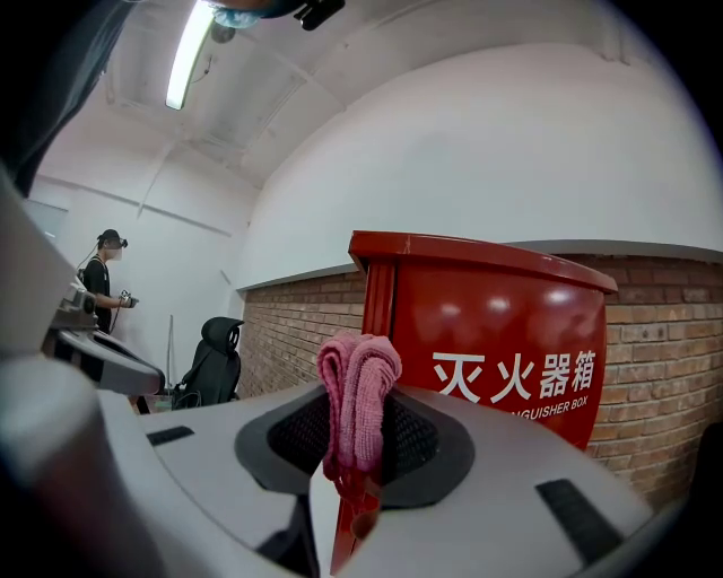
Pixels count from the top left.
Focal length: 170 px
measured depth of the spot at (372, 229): 2 ft
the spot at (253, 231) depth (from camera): 6 ft
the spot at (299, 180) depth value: 4 ft
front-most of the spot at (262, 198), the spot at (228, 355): the spot at (228, 355)
